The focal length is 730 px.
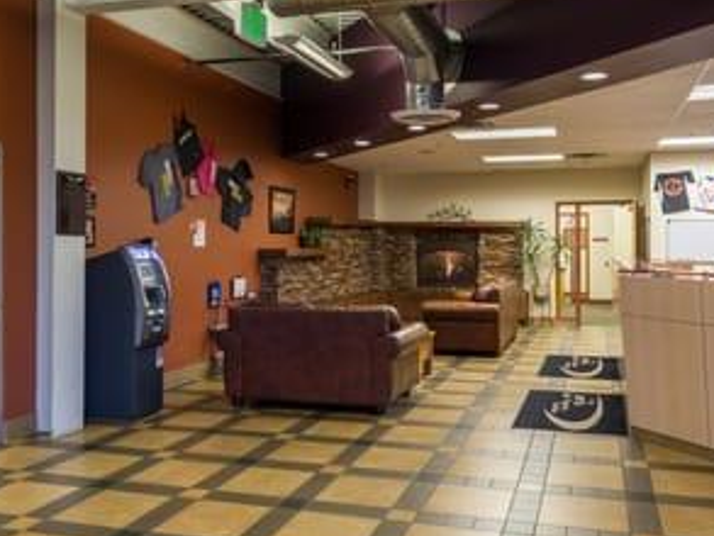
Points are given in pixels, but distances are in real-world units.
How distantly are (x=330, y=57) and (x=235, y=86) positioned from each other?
209 centimetres

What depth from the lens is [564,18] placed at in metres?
5.00

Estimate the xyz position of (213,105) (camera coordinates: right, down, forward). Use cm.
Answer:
(-147, -168, 769)

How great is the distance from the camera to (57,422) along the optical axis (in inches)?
213

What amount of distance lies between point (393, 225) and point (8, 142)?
7.32 meters

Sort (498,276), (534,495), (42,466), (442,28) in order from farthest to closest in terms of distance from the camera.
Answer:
(498,276) → (442,28) → (42,466) → (534,495)

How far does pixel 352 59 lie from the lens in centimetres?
772

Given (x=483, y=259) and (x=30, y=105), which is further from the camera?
(x=483, y=259)

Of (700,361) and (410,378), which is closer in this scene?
(700,361)

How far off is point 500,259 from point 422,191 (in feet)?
7.05

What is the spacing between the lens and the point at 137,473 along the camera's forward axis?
4460 mm

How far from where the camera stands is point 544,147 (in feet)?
31.7

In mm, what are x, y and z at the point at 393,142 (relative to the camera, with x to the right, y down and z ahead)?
(441, -1443, 8388)

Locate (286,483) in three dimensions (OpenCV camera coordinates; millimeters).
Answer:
(-393, 1235, 4208)

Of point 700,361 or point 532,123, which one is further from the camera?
point 532,123

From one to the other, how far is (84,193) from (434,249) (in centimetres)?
787

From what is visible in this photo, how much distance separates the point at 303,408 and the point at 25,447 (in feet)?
6.77

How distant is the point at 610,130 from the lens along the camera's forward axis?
829cm

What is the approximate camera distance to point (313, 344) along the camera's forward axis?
588 centimetres

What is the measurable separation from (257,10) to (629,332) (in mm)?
3424

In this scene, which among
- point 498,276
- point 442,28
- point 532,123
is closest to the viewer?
point 442,28

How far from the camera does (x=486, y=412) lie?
587cm

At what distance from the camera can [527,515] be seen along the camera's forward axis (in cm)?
364
